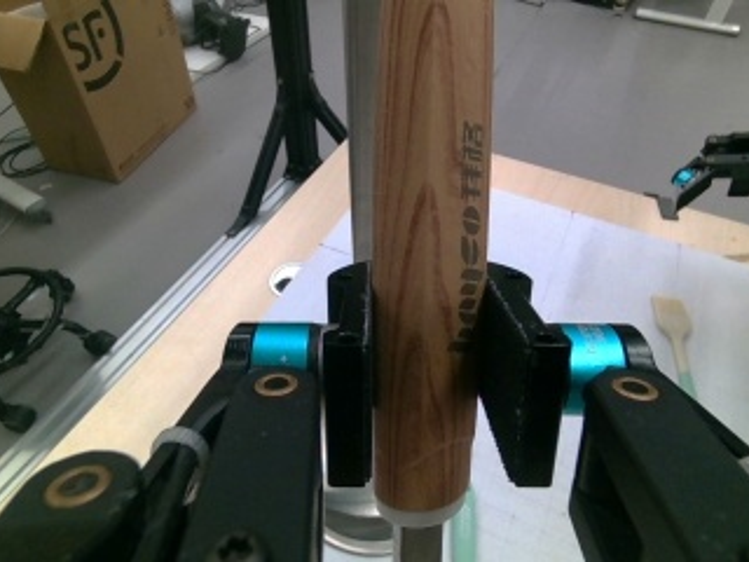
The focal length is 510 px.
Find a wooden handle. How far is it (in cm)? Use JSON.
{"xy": [434, 57], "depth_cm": 8.1}
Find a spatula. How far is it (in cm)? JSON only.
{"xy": [672, 317], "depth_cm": 52.1}
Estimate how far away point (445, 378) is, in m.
0.091
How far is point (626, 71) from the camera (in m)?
2.208
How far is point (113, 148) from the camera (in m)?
1.590
